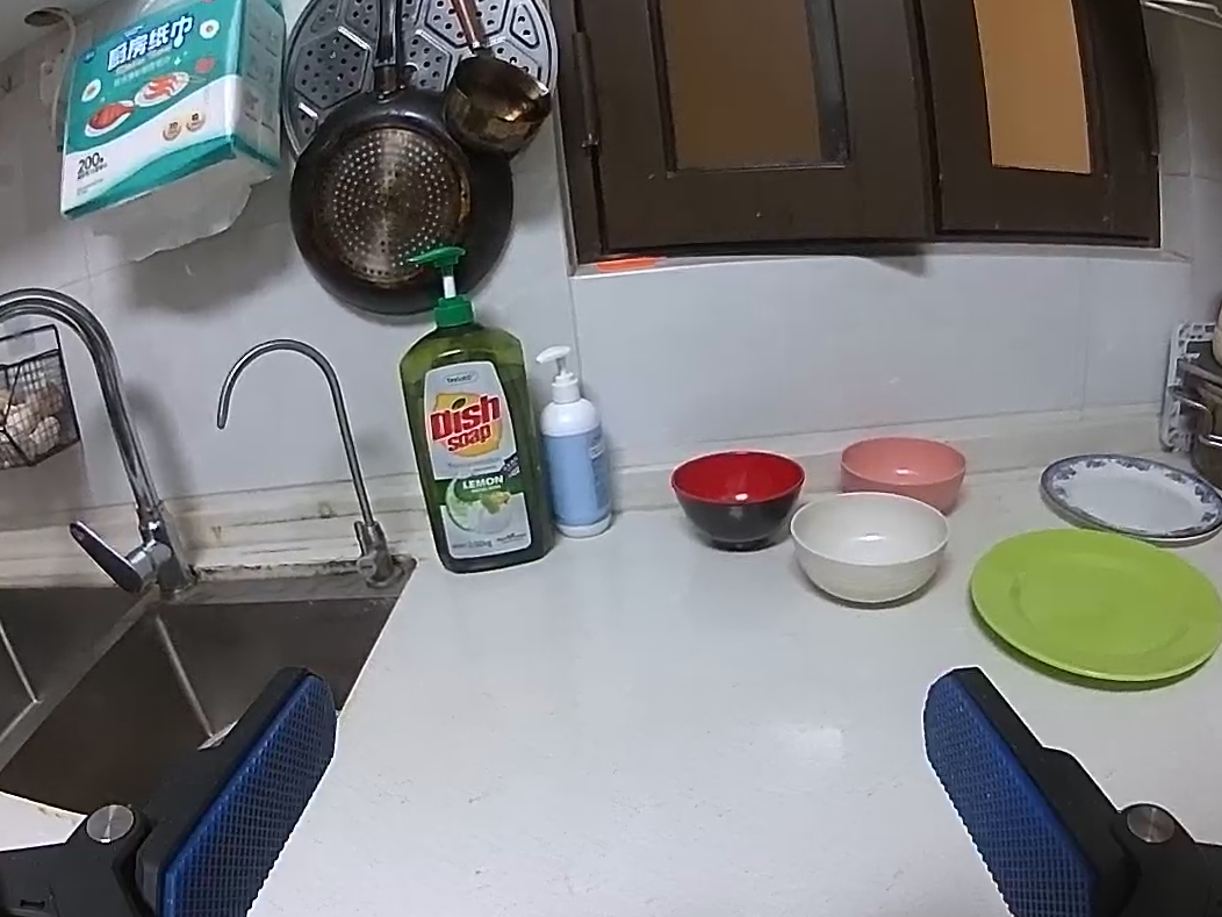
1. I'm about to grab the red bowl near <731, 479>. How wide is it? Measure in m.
Approx. 0.101 meters
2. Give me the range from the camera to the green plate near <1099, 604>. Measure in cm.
Approx. 46.7 centimeters
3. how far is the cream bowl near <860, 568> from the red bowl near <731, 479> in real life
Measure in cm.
Approx. 21.2 centimeters
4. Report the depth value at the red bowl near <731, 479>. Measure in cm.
Approx. 69.0 centimeters
